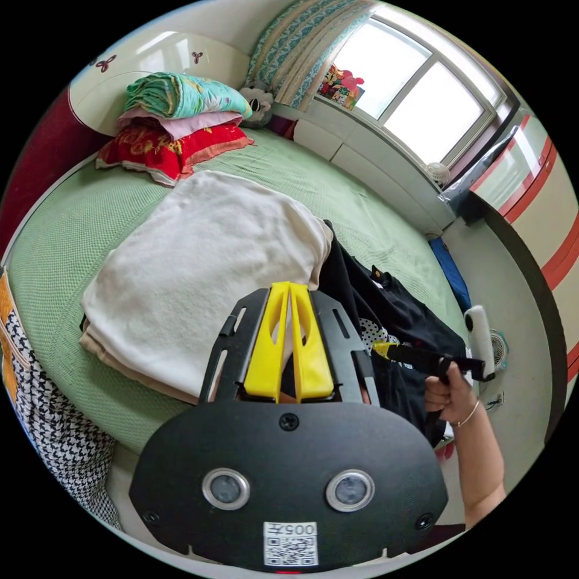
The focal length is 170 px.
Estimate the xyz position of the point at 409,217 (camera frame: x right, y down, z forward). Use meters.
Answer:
(1.111, -0.716, 1.284)

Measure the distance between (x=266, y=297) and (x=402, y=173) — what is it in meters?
1.643

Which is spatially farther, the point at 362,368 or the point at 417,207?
the point at 417,207

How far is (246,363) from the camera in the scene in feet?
0.229

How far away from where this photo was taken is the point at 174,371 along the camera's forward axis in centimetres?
13.3

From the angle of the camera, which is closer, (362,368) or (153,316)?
(362,368)

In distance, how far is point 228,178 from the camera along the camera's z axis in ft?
0.728

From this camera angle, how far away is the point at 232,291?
18.4cm

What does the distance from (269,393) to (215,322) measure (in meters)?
0.131

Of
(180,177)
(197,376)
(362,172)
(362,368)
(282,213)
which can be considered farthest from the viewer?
(362,172)

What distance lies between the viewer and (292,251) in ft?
0.749

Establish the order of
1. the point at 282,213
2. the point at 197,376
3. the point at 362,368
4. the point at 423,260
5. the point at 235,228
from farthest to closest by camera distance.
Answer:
the point at 423,260 → the point at 282,213 → the point at 235,228 → the point at 197,376 → the point at 362,368

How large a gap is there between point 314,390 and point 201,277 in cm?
15.7

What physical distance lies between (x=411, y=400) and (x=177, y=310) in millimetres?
505

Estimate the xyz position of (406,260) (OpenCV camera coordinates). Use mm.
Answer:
(552, -156, 697)

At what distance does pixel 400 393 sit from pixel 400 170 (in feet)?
5.118

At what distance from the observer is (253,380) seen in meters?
0.064

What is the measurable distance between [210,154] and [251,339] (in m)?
0.694

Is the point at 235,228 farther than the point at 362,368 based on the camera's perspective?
Yes

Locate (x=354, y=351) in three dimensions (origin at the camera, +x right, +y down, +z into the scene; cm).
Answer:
(3.0, 2.8, 7.5)

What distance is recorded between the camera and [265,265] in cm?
20.9

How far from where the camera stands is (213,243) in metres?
0.181

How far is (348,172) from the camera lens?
112.2 centimetres
